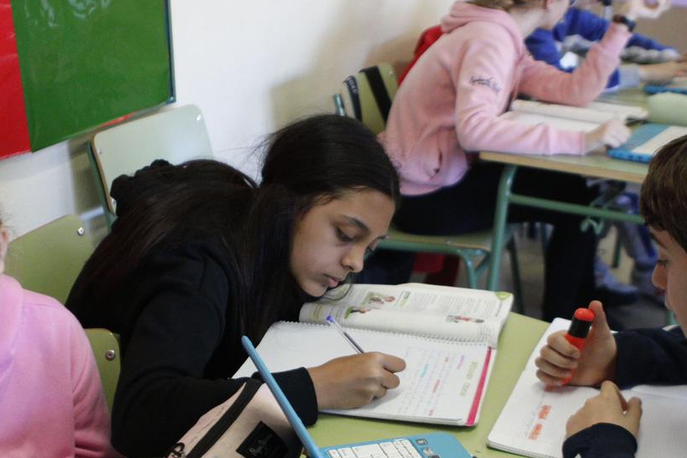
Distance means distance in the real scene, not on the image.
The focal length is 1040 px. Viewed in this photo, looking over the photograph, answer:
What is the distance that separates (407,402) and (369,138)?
528mm

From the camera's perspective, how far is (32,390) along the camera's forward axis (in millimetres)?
1383

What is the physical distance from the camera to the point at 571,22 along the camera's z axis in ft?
12.2

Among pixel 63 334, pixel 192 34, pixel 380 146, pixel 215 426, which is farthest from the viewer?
pixel 192 34

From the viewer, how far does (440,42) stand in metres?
2.82

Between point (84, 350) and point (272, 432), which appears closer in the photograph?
point (272, 432)

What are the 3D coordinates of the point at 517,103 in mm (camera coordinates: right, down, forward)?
(490, -353, 2938)

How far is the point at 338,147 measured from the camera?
5.61ft

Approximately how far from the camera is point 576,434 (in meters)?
1.29

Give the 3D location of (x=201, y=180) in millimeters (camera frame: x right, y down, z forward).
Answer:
(-236, -79, 1737)

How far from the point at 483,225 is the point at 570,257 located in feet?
1.18

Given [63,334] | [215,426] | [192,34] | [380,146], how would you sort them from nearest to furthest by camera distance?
[215,426] → [63,334] → [380,146] → [192,34]

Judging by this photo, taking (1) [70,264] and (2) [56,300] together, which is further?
(1) [70,264]

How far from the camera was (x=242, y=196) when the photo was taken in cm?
171

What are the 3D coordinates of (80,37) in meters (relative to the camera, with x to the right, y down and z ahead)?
(-0.56, -0.41, 2.23)

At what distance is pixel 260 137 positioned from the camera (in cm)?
290

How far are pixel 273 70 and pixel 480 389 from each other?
1.61 metres

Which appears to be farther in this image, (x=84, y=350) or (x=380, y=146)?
(x=380, y=146)

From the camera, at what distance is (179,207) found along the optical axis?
163cm

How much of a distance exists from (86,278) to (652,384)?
89cm

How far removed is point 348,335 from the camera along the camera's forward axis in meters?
1.64

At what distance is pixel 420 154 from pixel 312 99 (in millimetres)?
470

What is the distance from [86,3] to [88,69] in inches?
5.6
